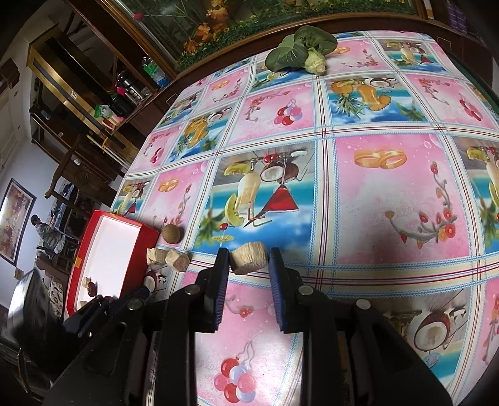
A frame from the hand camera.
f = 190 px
Prompt: If the beige chunk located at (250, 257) stays put and the brown round fruit located at (92, 288) is nudged sideways toward it, is the brown round fruit located at (92, 288) nudged right or left?
Response: right

Prompt: Tapping the brown round fruit located at (92, 288) on its right side as the camera sees it: will that move the brown round fruit located at (92, 288) away from the beige chunk?
Response: yes

Prompt: Would it be correct to say the beige chunk sits farther from the lens than the brown round fruit located at (92, 288)?
Response: no

